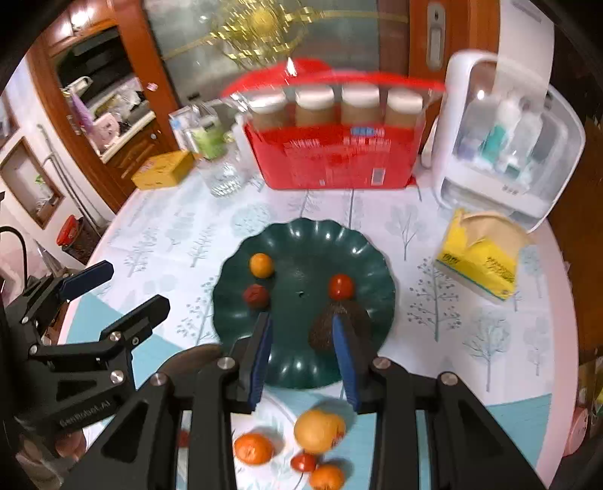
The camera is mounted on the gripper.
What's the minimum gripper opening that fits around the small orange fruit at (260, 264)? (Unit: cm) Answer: ~3.3 cm
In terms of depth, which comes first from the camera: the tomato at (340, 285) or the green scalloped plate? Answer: the tomato
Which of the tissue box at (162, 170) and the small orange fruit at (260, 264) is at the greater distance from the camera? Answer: the tissue box
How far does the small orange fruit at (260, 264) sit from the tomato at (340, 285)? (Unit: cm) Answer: ~11.1 cm
